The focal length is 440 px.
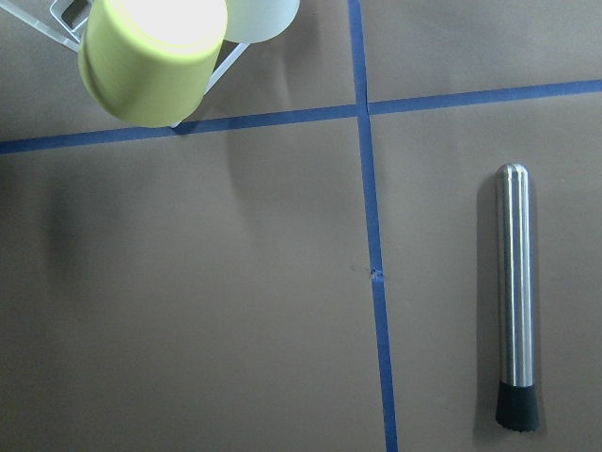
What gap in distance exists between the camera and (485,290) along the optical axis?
35.8cm

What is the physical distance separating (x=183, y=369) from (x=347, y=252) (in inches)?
6.67

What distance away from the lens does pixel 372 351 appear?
0.364 m

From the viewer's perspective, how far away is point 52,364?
372 mm

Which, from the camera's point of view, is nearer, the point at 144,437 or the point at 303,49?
the point at 303,49

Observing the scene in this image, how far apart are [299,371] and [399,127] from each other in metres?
0.216

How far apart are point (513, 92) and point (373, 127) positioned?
0.369 feet

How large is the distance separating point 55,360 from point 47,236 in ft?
0.346

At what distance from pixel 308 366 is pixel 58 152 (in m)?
0.272

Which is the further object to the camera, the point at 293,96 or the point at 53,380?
the point at 53,380

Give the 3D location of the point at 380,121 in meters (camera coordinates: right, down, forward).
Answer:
(0.063, -0.086, 0.349)

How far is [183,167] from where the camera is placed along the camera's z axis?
1.168 ft

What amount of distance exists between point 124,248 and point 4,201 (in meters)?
0.107

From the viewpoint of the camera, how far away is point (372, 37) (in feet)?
1.131

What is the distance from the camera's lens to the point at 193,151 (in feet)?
1.165

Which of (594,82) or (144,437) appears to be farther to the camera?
(144,437)

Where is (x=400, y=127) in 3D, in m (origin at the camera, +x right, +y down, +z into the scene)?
(0.079, -0.081, 0.349)

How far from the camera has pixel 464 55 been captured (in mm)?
344

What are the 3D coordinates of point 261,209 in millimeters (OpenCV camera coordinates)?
(-33, -15, 357)

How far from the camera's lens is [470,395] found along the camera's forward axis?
1.197 ft

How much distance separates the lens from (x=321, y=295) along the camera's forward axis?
0.362 metres
